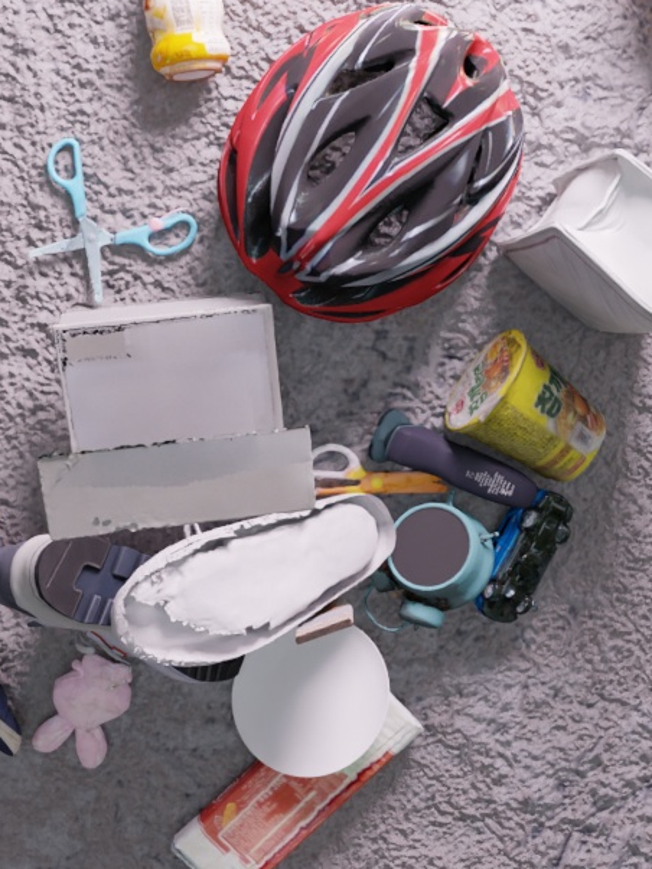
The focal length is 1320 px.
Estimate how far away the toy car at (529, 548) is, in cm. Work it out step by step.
Opposite edges: (555, 492), (488, 618)
Real size ≈ 12.1 cm
Size in the image = √((555 - 488)² + (618 - 492)²) = 143 px
Depth = focal length · real size / size in the image = 1320 · 12.1 / 143 = 111.7 cm
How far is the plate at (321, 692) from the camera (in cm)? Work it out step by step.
Opposite edges: (231, 701), (391, 701)
Real size ≈ 13.3 cm
Size in the image = 391 - 231 = 160 px
Depth = focal length · real size / size in the image = 1320 · 13.3 / 160 = 109.7 cm
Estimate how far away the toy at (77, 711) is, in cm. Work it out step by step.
Opposite edges: (124, 663), (82, 766)
Real size ≈ 9.1 cm
Size in the image = √((124 - 82)² + (766 - 663)²) = 111 px
Depth = focal length · real size / size in the image = 1320 · 9.1 / 111 = 108.2 cm
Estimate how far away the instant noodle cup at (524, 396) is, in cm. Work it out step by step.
Opposite edges: (465, 370), (595, 457)
Real size ≈ 12.8 cm
Size in the image = √((595 - 465)² + (457 - 370)²) = 156 px
Depth = focal length · real size / size in the image = 1320 · 12.8 / 156 = 108.3 cm
